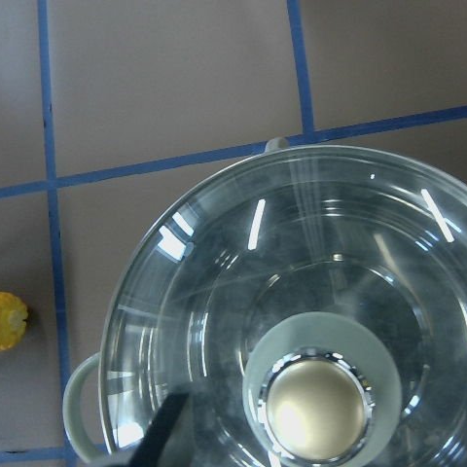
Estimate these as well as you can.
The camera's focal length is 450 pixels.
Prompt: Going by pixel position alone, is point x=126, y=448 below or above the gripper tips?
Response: Below

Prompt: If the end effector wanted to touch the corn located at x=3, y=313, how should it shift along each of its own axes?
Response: 10.0in left / 1.1in down / 8.5in forward

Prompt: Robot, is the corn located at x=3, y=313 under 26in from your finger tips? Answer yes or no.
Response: Yes

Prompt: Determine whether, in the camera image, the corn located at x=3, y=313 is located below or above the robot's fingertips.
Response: Above

